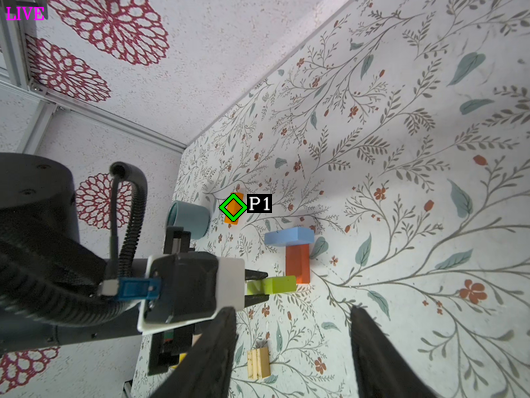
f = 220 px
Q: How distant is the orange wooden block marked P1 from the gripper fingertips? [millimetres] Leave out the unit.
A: 353
